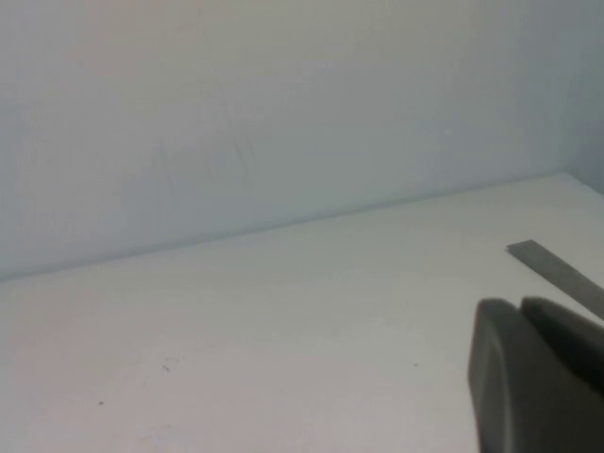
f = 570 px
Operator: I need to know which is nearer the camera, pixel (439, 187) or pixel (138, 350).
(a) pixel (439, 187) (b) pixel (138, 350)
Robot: b
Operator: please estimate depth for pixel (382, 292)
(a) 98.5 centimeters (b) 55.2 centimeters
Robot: b
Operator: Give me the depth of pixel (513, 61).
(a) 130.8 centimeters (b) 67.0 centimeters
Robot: b
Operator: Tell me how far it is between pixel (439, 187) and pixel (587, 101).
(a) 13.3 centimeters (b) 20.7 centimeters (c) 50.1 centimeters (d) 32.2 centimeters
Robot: b
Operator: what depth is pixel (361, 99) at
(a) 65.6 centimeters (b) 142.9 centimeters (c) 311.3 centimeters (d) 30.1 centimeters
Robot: a
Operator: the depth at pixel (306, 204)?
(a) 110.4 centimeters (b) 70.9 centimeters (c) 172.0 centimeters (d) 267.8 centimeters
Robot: b
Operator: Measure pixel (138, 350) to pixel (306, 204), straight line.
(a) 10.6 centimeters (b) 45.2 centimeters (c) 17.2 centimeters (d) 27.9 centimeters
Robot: d
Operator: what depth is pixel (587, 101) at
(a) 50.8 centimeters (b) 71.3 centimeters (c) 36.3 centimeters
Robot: b
